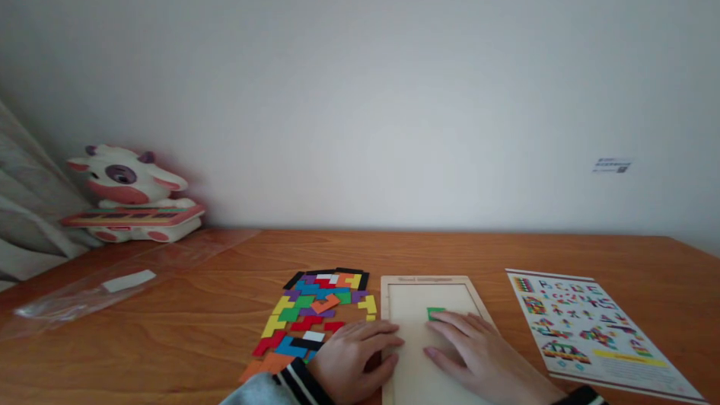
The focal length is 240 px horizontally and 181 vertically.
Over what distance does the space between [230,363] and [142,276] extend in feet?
1.189

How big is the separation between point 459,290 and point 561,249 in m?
0.323

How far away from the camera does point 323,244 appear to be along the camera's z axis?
60.5cm

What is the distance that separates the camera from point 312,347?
0.331 metres

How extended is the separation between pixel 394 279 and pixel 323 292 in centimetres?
14.1

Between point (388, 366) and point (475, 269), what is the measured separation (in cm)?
30.1

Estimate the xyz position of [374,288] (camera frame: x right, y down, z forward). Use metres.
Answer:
(0.029, 0.220, 0.436)

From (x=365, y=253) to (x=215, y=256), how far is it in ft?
1.187

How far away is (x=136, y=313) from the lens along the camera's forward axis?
428 mm

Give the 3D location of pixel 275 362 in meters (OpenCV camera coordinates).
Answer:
(-0.114, 0.290, 0.313)

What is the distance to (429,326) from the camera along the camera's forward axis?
33.6cm

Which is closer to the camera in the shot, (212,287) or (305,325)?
(305,325)

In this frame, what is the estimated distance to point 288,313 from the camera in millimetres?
396

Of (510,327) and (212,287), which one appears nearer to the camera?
(510,327)

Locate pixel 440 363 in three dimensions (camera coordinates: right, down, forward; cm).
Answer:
(10.5, 27.6, 27.9)

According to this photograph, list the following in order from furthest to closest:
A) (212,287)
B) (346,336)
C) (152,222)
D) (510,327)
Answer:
(152,222) → (212,287) → (510,327) → (346,336)

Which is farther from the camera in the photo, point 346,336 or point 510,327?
point 510,327

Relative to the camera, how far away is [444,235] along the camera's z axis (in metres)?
0.613

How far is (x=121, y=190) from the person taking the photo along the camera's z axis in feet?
2.042

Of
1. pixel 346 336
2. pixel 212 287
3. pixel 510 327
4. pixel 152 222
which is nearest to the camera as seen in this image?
pixel 346 336

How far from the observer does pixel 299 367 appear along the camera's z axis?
26.5 centimetres

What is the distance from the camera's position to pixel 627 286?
400 mm

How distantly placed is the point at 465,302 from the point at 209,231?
0.744 metres
